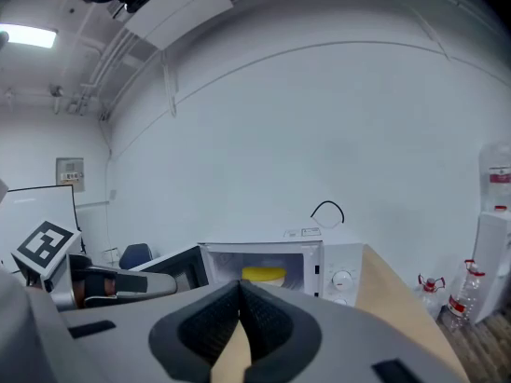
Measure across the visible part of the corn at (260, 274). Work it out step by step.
True size ≈ 15.0 cm
Opposite edges: (241, 274), (285, 274)
Size in pixels = 285 - 241 = 44 px
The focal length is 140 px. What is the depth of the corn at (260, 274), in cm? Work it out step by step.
Depth = focal length · true size / size in pixels = 140 · 15.0 / 44 = 47.7 cm
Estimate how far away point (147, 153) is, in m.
1.294
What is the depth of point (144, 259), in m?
1.207
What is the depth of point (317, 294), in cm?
28.0
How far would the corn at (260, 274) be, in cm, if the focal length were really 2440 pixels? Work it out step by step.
Depth = focal length · true size / size in pixels = 2440 · 15.0 / 44 = 831.8 cm
